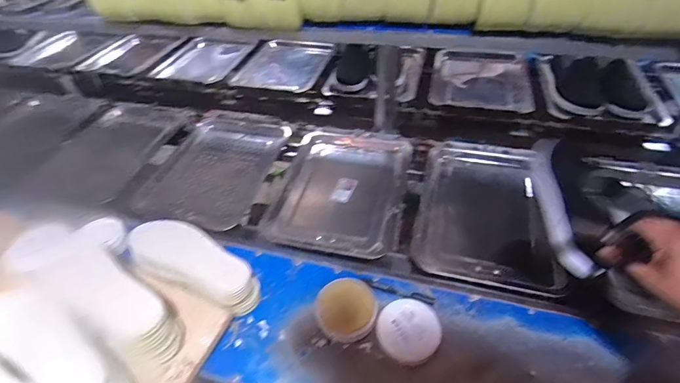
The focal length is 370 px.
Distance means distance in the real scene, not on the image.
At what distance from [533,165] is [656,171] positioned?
23.6 cm

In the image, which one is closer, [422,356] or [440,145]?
[422,356]

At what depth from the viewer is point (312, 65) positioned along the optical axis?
129.3cm

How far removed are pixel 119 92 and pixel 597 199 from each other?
1.304 metres

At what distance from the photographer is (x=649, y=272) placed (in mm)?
411

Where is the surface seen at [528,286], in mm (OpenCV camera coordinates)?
(315, 158, 624)

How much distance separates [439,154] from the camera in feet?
2.870

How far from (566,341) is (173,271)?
0.666 meters

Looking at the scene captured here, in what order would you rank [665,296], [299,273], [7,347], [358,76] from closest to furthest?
[665,296] → [7,347] → [299,273] → [358,76]

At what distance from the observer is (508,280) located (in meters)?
0.631

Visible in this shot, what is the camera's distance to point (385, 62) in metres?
0.845

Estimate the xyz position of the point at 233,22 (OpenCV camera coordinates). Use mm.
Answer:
(-180, -285, 632)

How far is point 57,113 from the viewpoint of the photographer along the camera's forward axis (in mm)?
1111

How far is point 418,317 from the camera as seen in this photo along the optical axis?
2.039ft

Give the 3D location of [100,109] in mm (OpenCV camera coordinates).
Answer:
(-720, -245, 1123)

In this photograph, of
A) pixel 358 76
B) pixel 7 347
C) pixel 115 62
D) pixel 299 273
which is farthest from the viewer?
pixel 115 62

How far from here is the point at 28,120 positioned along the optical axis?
108.8 cm

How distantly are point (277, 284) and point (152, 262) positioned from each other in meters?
0.228

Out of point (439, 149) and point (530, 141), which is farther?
point (530, 141)

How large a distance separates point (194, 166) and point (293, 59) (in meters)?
0.625

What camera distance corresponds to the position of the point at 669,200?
29.97 inches

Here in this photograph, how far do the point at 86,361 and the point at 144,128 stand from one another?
76.5 cm

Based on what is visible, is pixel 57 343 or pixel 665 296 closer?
pixel 665 296
